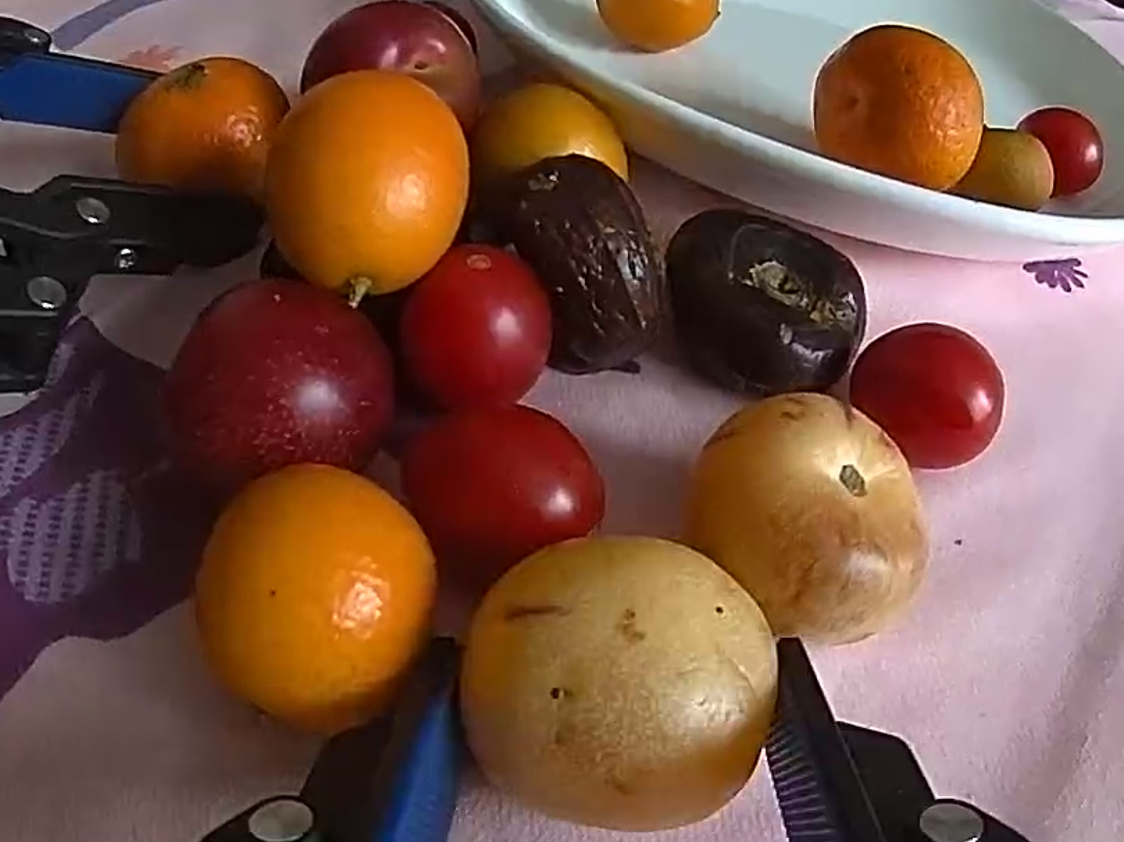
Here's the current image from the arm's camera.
Would the centre of the photo get closer to the cherry tomato @ (927, 385) if the cherry tomato @ (927, 385) were nudged slightly leftward?
yes
In the OpenGL convention, where the camera looks down the negative z axis, which object has a z value nearer to zero, the tan round fruit @ (617, 674) or the cherry tomato @ (927, 385)?
the tan round fruit
Asked which side of the tan round fruit @ (617, 674) the cherry tomato @ (927, 385) is on, which answer would be the truth, left or right?
right
